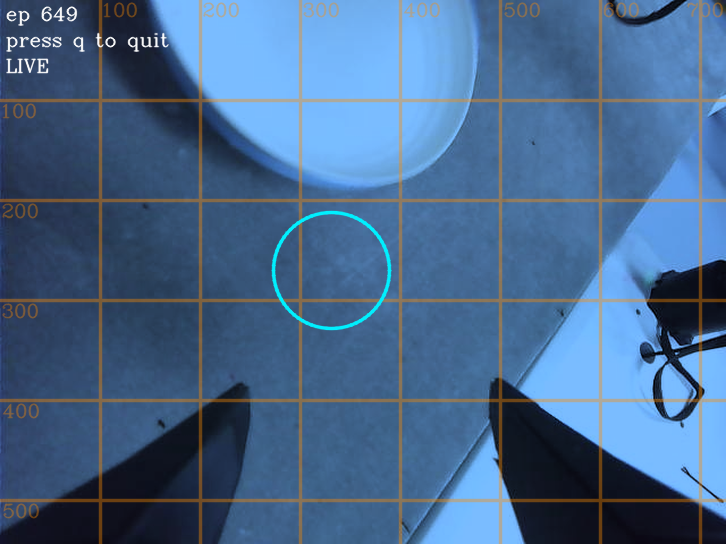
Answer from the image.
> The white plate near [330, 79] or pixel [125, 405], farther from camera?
The white plate near [330, 79].
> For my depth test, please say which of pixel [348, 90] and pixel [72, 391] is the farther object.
Pixel [348, 90].
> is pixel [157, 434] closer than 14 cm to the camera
No.
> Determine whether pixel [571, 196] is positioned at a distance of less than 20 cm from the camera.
No.
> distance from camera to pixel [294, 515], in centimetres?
28.9 cm.
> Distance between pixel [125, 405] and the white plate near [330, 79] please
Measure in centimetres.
24.0 cm.
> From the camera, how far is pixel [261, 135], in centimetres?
32.0 cm.
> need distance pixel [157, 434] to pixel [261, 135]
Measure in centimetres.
18.2 cm.
